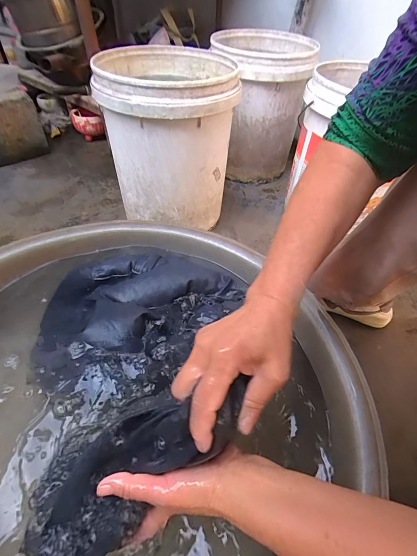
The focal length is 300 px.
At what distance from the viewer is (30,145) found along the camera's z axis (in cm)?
100.5

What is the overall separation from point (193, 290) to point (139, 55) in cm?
58.3

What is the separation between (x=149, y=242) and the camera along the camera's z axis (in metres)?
0.56

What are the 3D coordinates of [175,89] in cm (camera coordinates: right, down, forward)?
(-5.6, -32.1, 51.3)

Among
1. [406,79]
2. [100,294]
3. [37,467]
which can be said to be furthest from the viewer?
[100,294]

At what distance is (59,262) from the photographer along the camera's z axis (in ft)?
1.72

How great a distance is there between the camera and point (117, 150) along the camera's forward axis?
65.5 cm

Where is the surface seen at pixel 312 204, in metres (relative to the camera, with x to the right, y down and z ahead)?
(0.102, -0.072, 0.293)

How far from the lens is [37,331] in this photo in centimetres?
43.4

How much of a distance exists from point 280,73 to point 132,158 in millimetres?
433

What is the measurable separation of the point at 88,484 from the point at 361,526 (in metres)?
0.24

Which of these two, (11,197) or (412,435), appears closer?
(412,435)

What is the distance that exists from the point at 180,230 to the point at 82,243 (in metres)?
0.18

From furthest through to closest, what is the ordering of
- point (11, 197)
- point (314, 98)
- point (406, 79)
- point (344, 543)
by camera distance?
1. point (11, 197)
2. point (314, 98)
3. point (406, 79)
4. point (344, 543)

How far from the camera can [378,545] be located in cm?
19.7

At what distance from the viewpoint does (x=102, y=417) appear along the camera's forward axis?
1.153 ft

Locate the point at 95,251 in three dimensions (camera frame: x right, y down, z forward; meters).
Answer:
(-0.205, -0.048, 0.545)

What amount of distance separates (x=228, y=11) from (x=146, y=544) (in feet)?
4.43

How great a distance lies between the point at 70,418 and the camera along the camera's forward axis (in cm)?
34.6

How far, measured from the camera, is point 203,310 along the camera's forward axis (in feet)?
1.56

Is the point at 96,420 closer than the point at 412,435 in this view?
Yes

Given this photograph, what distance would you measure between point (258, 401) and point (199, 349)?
63mm

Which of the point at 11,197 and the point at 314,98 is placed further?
the point at 11,197
